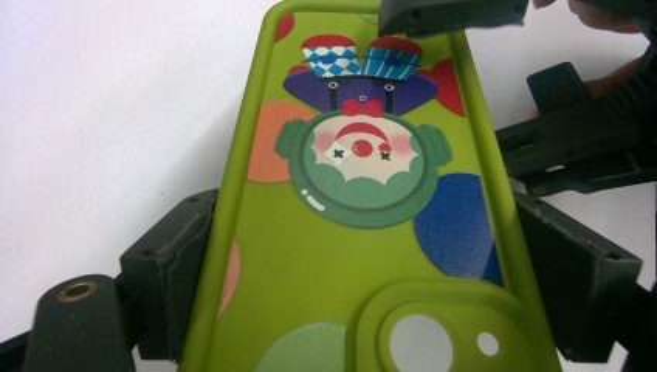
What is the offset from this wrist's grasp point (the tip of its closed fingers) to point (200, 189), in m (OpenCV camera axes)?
(-0.076, -0.004, 0.060)

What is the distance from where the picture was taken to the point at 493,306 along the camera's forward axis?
0.06m

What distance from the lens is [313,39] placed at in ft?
0.33

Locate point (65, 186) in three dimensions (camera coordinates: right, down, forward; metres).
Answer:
(-0.130, 0.001, 0.165)

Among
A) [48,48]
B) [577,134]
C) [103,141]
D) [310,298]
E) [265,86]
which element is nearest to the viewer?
[310,298]

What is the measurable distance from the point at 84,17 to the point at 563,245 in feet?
0.94

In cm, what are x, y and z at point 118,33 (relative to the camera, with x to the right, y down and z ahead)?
(-13.6, -9.9, 21.6)

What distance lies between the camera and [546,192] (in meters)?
0.14

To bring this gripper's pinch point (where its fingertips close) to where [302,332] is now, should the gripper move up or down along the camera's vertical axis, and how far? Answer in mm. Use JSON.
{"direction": "down", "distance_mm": 20}

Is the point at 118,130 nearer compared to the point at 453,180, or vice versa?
the point at 453,180

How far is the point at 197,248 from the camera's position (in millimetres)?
66

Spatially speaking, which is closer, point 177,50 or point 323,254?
point 323,254

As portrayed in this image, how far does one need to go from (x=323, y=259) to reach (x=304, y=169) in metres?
0.02

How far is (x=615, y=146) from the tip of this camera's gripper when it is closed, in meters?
0.09

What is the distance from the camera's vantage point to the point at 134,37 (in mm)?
216

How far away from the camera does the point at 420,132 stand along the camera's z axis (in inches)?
3.27

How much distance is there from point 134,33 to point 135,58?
0.02m

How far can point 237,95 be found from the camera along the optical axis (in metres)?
0.20

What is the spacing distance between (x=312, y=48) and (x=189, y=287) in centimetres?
7.3

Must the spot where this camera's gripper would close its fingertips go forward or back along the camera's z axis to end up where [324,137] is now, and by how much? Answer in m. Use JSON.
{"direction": "back", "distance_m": 0.030}

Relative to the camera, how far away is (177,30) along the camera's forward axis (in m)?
0.22

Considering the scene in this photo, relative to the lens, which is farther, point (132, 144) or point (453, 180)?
point (132, 144)

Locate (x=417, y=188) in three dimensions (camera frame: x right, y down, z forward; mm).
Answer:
(20, 1, 75)

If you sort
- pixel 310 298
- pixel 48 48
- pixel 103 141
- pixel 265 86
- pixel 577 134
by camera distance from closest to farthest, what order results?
pixel 310 298
pixel 265 86
pixel 577 134
pixel 103 141
pixel 48 48

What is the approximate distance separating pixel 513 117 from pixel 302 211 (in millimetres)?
201

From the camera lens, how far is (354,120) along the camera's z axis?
85 millimetres

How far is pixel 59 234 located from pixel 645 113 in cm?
23.8
